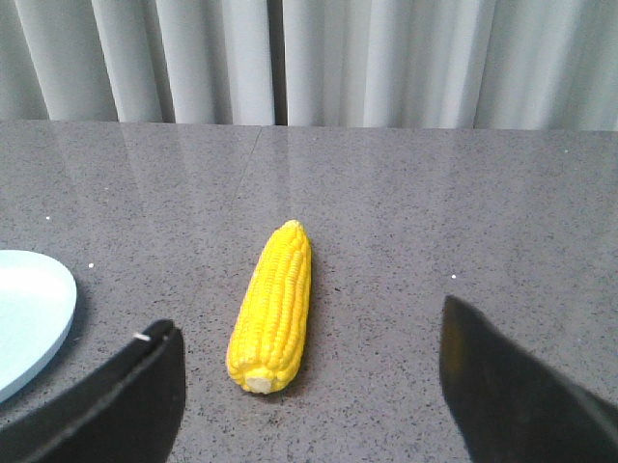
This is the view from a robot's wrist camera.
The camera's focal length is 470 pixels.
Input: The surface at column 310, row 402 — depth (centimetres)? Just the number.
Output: 32.5
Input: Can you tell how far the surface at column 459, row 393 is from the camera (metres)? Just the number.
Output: 0.106
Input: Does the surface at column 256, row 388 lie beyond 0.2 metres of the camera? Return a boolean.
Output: True
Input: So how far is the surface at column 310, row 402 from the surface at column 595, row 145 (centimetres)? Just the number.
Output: 54.7
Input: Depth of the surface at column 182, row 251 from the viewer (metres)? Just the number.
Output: 0.465
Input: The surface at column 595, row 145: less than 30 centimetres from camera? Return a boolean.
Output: False
